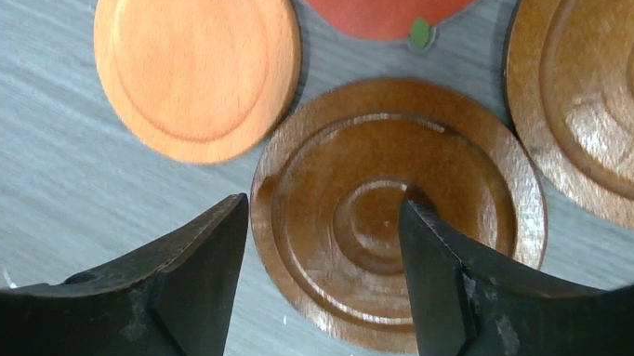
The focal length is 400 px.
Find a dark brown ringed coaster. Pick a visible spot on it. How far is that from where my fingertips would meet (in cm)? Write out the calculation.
Where the fingertips would meet: pixel (319, 206), depth ~ 14.9 cm
Dark brown ringed coaster: pixel (389, 136), depth ~ 14.4 cm
Forward = object depth - fingertip depth = 14.4 - 14.9 = -0.5 cm
Right of the fingertips ~ 2.5 cm
Down from the fingertips ~ -2.6 cm
Distance = sqrt(forward**2 + right**2 + down**2) = sqrt((-0.5)**2 + 2.5**2 + (-2.6)**2) = 3.6 cm
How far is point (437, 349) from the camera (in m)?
0.097
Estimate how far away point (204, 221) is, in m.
0.115
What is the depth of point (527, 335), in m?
0.055
